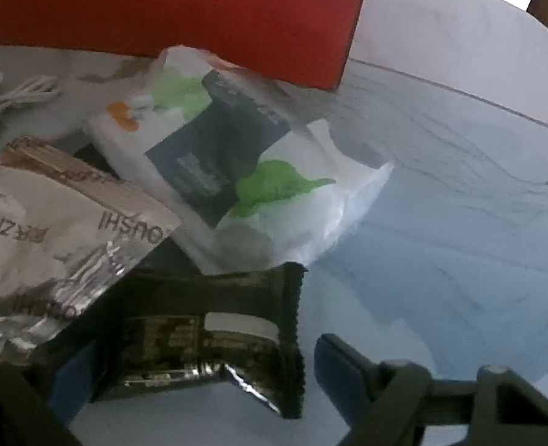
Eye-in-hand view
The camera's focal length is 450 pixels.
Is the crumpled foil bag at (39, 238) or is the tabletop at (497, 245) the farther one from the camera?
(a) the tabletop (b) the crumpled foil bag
a
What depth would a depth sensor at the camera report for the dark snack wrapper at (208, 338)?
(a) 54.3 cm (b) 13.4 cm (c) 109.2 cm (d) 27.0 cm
b
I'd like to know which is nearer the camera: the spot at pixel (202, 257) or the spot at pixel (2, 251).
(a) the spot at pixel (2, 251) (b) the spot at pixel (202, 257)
a
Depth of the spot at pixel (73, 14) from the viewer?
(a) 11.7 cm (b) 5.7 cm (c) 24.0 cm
c
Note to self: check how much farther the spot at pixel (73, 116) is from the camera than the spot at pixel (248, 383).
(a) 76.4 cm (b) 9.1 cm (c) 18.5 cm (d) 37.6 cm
b
